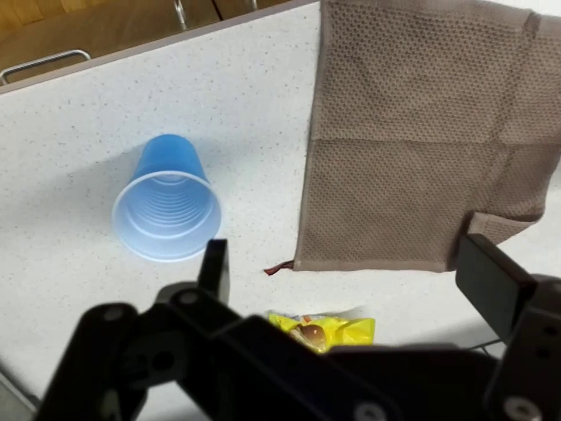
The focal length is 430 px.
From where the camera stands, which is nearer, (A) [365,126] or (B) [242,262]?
(A) [365,126]

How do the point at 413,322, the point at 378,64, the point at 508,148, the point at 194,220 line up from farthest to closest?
the point at 413,322, the point at 508,148, the point at 378,64, the point at 194,220

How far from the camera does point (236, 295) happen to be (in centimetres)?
58.8

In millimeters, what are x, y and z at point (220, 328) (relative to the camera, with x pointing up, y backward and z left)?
(-27, -97, 14)

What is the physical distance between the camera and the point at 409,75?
452 mm

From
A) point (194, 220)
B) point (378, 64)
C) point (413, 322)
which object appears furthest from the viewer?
point (413, 322)

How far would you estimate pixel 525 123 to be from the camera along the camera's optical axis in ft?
1.705

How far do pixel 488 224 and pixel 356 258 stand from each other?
0.178 metres

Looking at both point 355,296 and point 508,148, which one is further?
point 355,296

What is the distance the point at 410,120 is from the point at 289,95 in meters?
0.144

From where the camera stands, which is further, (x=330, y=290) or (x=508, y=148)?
(x=330, y=290)

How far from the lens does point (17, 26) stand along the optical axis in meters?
1.104

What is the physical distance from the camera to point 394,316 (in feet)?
2.238

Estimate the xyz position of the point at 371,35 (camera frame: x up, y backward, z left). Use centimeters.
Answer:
(17.1, -42.0, -8.9)

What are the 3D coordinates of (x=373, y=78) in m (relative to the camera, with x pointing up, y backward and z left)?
(0.136, -0.443, -0.096)

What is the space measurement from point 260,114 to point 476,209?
0.329 m

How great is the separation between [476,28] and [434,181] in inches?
7.08

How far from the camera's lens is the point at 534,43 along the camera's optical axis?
18.20 inches

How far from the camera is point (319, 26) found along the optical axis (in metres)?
0.408

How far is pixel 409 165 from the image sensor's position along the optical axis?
20.43 inches

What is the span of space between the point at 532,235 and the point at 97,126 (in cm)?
60.2

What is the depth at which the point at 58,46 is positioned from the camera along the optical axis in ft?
2.449

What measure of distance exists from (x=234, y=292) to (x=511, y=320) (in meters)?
0.480
